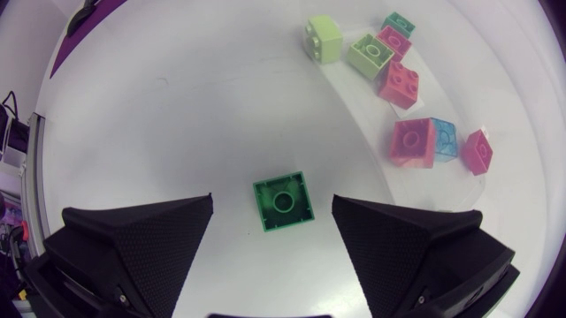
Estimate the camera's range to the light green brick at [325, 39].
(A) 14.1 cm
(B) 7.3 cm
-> A
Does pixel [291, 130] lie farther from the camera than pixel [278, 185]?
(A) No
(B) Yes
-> B
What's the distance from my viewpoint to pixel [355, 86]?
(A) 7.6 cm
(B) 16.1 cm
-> B
